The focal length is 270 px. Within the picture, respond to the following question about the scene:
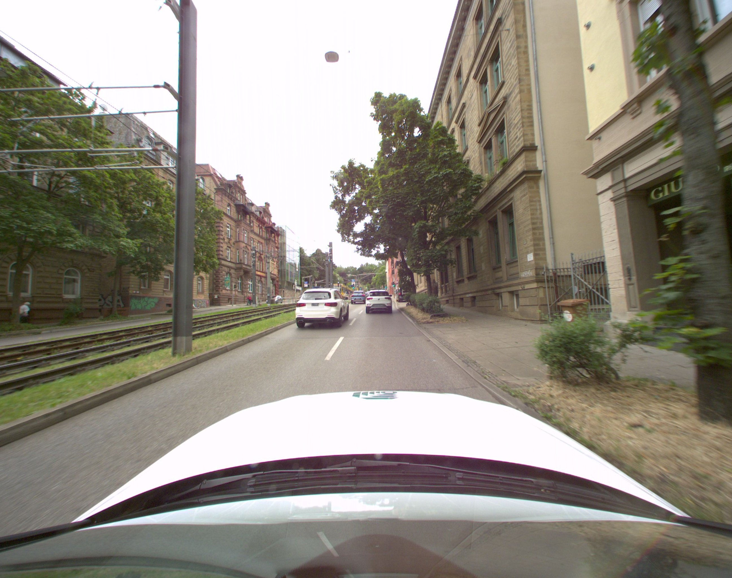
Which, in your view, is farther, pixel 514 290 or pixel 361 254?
pixel 361 254

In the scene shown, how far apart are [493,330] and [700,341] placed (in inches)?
258

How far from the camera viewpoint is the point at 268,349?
7.38m

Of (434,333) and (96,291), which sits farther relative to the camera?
(96,291)

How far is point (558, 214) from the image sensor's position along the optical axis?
945cm

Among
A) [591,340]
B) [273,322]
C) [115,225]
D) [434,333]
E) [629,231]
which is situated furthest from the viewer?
[115,225]

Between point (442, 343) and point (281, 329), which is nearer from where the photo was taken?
point (442, 343)

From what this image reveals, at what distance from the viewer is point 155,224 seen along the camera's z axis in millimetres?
24182

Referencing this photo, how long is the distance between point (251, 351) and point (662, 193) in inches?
381

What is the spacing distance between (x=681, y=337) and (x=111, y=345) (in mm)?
11521

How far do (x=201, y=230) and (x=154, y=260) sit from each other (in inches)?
330

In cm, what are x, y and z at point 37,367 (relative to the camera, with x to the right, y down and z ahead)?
(-737, 174, 605)

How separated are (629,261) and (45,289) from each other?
31.2m

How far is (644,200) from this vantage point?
5.84 metres

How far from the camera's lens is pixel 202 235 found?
27.1 meters

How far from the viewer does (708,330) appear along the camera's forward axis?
2.28 m

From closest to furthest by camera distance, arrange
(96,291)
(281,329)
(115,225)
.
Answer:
(281,329) → (115,225) → (96,291)

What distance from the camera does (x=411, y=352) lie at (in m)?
6.72

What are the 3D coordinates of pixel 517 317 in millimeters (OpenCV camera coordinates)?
(5582, 1155, 10474)

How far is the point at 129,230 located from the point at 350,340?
22.3 metres

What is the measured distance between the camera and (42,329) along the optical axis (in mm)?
14319

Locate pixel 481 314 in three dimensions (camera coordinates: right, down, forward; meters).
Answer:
(5.32, 1.29, 13.16)

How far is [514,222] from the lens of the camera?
34.4 ft
